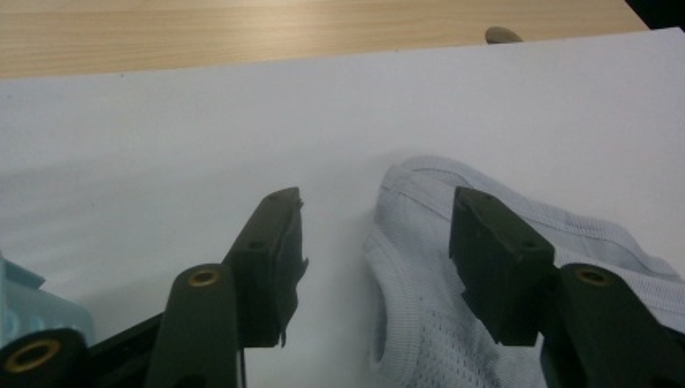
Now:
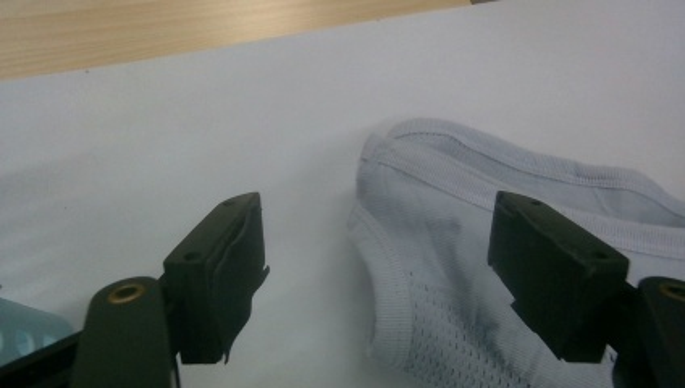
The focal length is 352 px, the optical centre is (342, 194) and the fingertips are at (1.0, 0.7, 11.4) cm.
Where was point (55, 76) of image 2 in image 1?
[93, 77]
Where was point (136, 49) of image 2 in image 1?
[167, 55]
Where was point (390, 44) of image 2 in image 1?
[406, 76]
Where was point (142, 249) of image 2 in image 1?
[163, 251]
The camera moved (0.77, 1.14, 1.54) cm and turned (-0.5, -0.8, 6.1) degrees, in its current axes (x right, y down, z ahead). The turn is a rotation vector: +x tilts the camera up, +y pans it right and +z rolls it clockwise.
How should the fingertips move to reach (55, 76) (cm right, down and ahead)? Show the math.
Same point in image 1: (93, 77)
Lens distortion: small
Corrected for the turn = (93, 77) rotated by (0.5, 0.8, -6.1) degrees = (89, 101)
Parallax in x = 89 - 55 = 34 px
Pixels from centre = 89 - 342 = -253 px
Depth = (focal length * move right - pixels from centre * move ahead) / parallax = (352 * 0.77 - (-253) * 1.54) / 34 = (271.04 - (-389.62)) / 34 = 660.66 / 34 = 19.4 cm
Right of the camera: about -16.0 cm
Down from the camera: about -6.6 cm
From the fingertips = (right, down, depth) - fingertips = (-16.0, -6.6, 19.4) - (1.0, 0.7, 11.4) = (-17.0, -7.3, 8.0) cm
Between the fingers? no
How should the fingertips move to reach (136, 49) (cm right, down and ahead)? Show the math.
Same point in image 1: (167, 55)
Lens distortion: small
Corrected for the turn = (167, 55) rotated by (0.5, 0.8, -6.1) degrees = (159, 72)
Parallax in x = 159 - 136 = 23 px
Pixels from centre = 159 - 342 = -183 px
Depth = (focal length * move right - pixels from centre * move ahead) / parallax = (352 * 0.77 - (-183) * 1.54) / 23 = (271.04 - (-281.82)) / 23 = 552.86 / 23 = 24.0 cm
Right of the camera: about -14.2 cm
Down from the camera: about -10.0 cm
From the fingertips = (right, down, depth) - fingertips = (-14.2, -10.0, 24.0) - (1.0, 0.7, 11.4) = (-15.2, -10.7, 12.6) cm
Between the fingers? no
